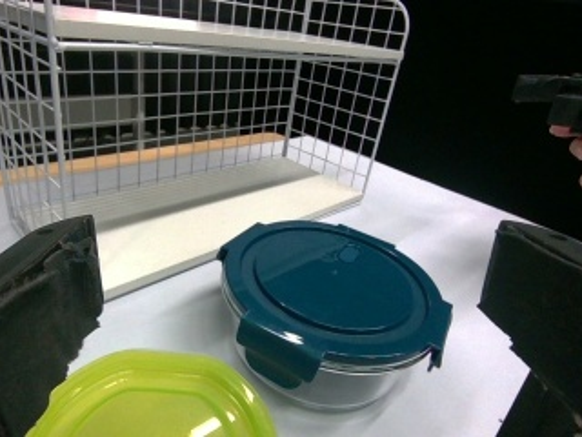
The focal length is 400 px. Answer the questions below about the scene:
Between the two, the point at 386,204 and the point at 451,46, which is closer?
the point at 386,204

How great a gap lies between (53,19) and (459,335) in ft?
1.204

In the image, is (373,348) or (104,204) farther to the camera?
(104,204)

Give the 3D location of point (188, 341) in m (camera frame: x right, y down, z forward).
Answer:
(-0.075, 0.089, 0.279)

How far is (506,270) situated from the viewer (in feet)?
0.292

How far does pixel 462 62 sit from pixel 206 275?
1096mm

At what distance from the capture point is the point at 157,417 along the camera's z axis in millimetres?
166

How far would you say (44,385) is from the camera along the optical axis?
63 millimetres

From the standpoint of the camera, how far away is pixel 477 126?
1144 mm

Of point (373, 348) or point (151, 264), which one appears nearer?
point (373, 348)

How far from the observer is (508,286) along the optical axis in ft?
0.290

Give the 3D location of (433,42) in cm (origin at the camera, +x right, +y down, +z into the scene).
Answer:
(41.6, -51.7, 119.7)

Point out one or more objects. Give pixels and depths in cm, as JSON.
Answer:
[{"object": "dark teal clip lid", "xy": [333, 308], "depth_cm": 23.7}, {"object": "yellow-green lid", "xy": [155, 401], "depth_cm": 17.2}]

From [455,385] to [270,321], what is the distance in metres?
0.165

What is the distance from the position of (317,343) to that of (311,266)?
0.071m

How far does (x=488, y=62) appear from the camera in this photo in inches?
44.11

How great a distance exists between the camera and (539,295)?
0.081 meters

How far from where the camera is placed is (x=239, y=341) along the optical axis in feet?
0.717
